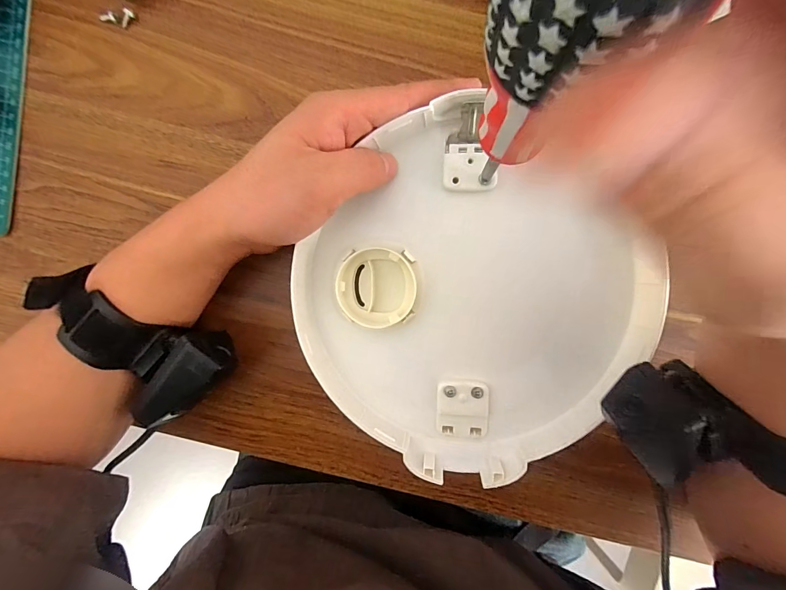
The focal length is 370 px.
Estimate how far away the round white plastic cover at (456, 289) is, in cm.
22.7
